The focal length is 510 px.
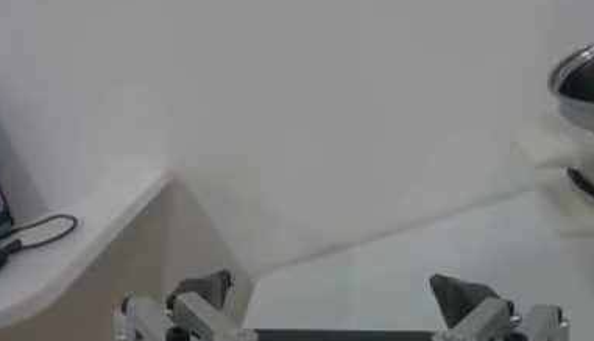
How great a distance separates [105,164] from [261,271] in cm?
28.5

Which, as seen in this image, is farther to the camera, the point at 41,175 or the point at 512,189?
the point at 41,175

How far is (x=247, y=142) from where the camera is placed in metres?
0.735

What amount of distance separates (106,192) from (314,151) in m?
0.305

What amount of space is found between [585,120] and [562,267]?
249 millimetres

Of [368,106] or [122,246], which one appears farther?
[122,246]

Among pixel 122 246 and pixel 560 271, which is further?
pixel 122 246

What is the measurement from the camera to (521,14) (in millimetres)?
636

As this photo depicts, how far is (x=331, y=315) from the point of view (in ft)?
2.042

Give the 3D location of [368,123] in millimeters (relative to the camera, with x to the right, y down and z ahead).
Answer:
(99, -65, 706)

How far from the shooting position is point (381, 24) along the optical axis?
66.1cm

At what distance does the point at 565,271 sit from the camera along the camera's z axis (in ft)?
1.719

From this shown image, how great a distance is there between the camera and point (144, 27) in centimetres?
70.0

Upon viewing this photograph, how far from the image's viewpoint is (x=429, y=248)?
0.668 meters

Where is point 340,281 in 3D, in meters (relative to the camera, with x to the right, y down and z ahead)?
(0.058, 0.146, 0.682)

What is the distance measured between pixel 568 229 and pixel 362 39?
384 mm

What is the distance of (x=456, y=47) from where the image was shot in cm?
65.9
